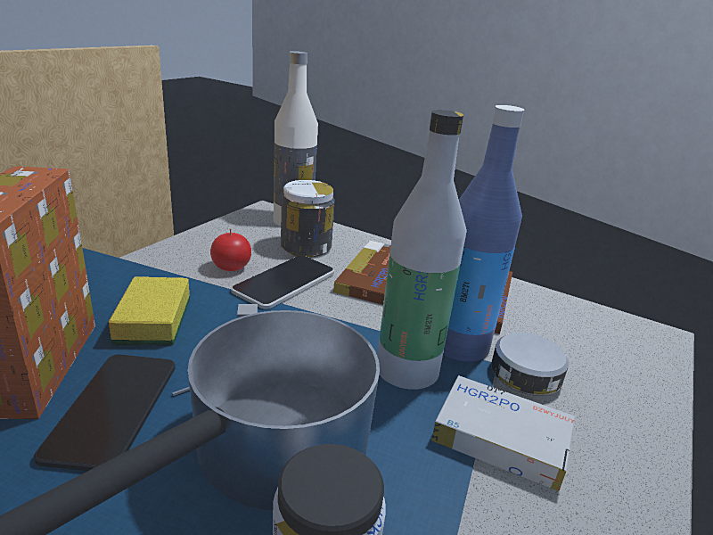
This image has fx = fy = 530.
- Estimate depth: the bottle near x=487, y=242. (Unit: centimeters) Leave out the unit.
= 59.0
- Please identify which of the sponge near x=150, y=311 and pixel x=20, y=292 is nearest the camera.
= pixel x=20, y=292
- Give me the depth of the can near x=529, y=364. (Unit: centimeters) Leave out the unit.
= 61.0
- From the camera's viewpoint, is pixel x=595, y=272 closer in than pixel x=543, y=428? (yes/no)
= no
- Distance from pixel x=176, y=314 to the sponge near x=150, y=311 in centimeters? Leave out the unit.
= 3.1
